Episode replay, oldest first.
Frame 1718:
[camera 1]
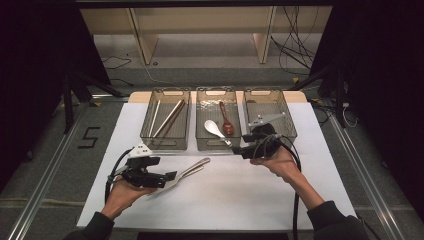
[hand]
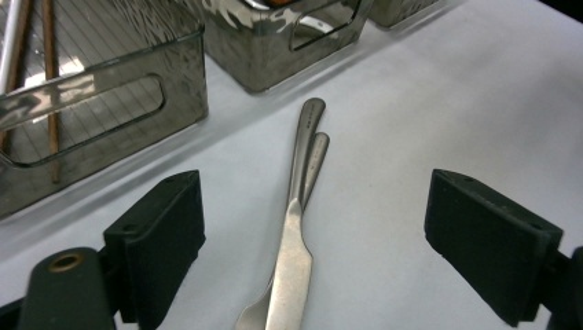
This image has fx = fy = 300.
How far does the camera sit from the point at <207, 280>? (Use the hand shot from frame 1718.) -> 172mm
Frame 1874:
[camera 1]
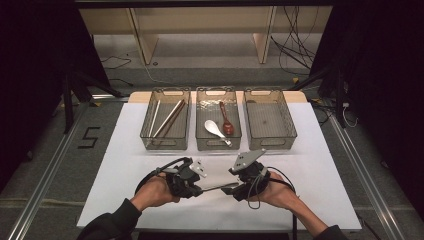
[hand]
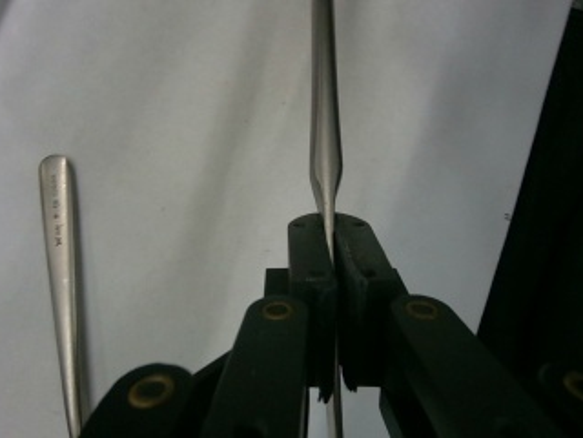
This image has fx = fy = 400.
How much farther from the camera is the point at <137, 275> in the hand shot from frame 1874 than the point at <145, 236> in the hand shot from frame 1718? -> 99mm
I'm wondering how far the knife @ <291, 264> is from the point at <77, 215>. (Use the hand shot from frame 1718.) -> 133mm
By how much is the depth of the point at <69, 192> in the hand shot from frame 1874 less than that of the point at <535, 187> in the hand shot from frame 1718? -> 84mm
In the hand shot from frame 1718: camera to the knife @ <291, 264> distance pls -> 173mm
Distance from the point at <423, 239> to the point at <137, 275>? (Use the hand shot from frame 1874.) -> 121mm
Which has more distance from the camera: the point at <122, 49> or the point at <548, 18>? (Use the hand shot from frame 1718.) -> the point at <548, 18>
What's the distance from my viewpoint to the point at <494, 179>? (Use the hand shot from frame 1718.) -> 246mm
